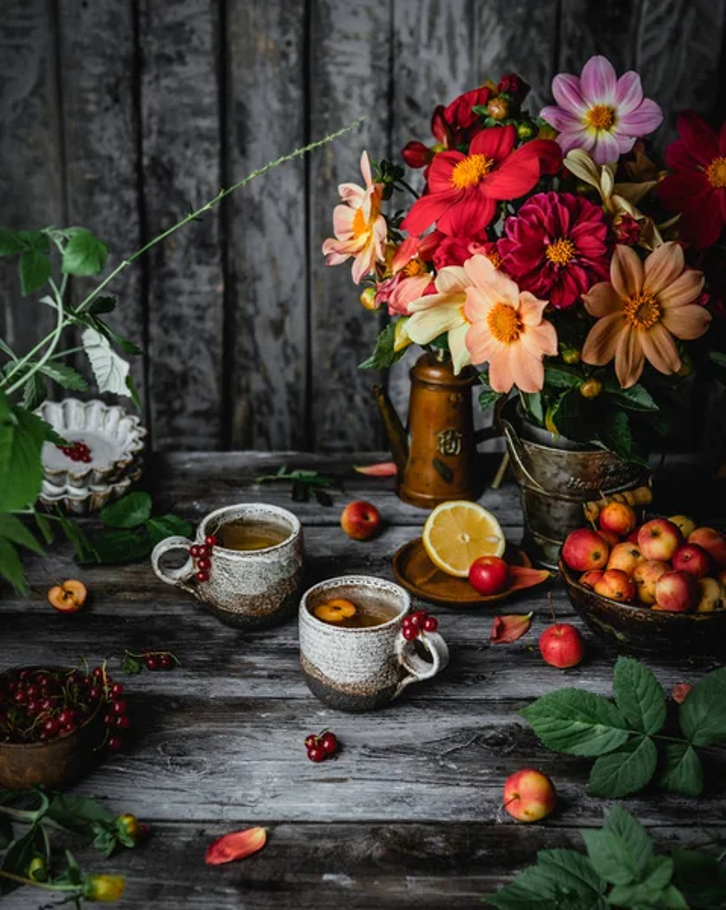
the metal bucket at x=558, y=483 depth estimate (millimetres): 1367
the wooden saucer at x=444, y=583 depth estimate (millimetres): 1397
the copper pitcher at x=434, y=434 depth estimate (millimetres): 1506
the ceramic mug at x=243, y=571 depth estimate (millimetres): 1281
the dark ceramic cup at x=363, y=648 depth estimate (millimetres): 1188
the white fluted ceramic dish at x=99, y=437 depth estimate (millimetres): 1605
